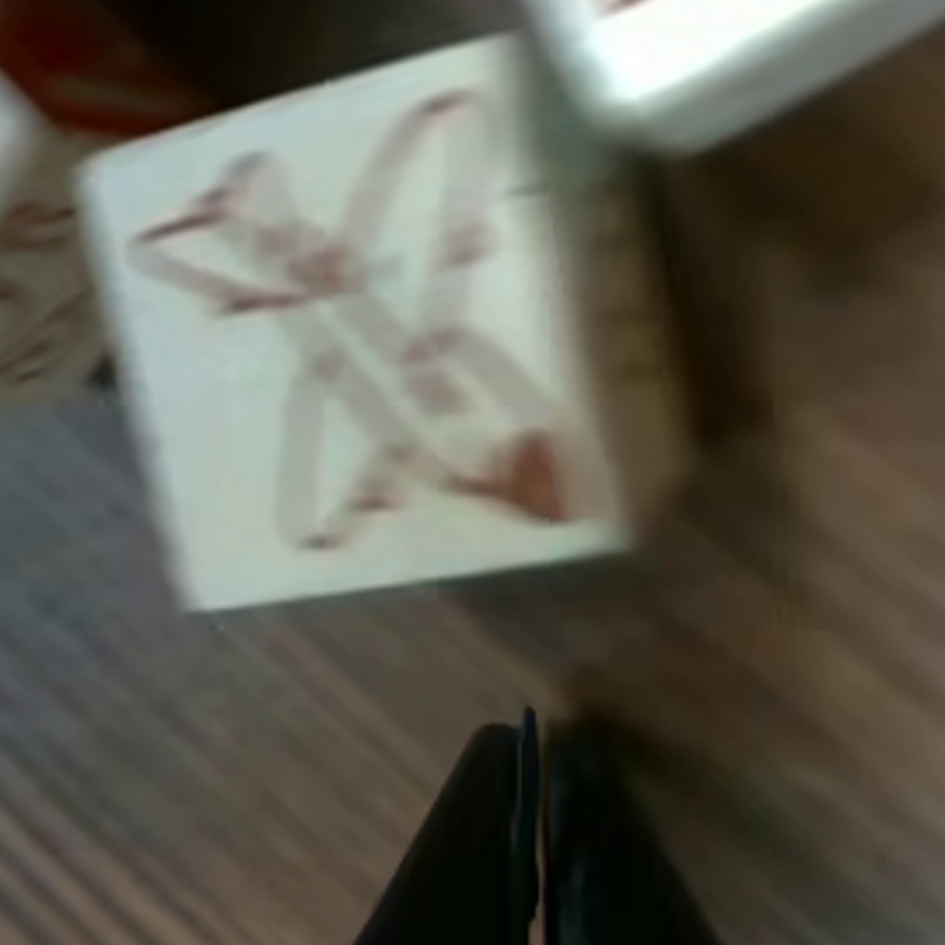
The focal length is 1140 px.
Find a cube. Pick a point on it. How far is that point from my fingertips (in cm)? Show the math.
Where the fingertips would meet: pixel (536, 776), depth ≈ 9.5 cm
Cube: pixel (376, 257), depth ≈ 6.5 cm
Ahead = object depth − fingertip depth = 6.5 − 9.5 = -3.0 cm
Right of the fingertips ≈ -0.9 cm
Down from the fingertips ≈ -4.1 cm
Straight-line distance = √(ahead² + right² + down²) = √((-3.0)² + (-0.9)² + (-4.1)²) = 5.2 cm
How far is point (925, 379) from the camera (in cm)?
8.7
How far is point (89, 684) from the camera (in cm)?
11.2
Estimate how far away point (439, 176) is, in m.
0.06
